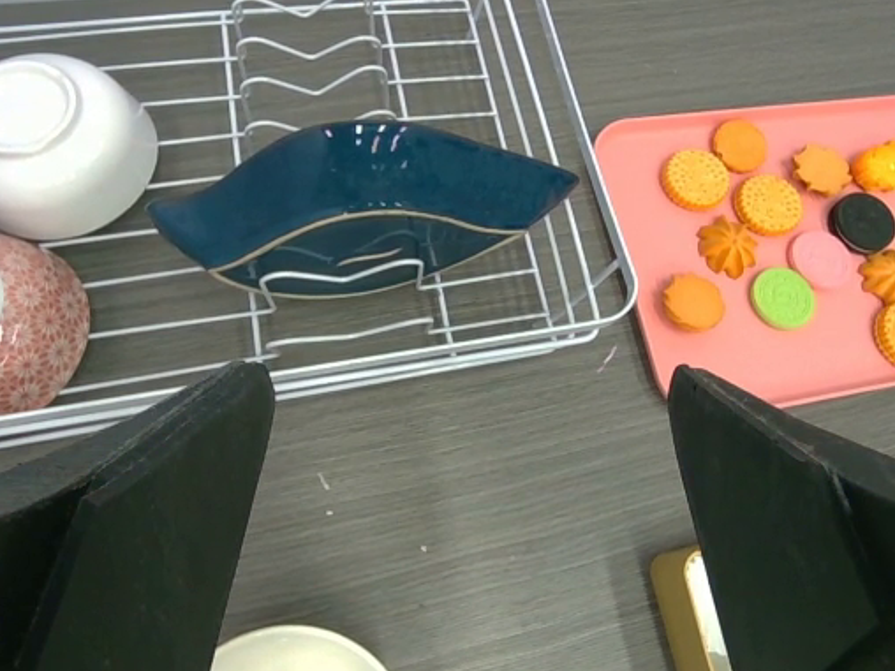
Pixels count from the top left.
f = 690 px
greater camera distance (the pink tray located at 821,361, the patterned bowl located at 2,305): the pink tray
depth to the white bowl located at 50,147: 361 millimeters
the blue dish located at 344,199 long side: 205 millimeters
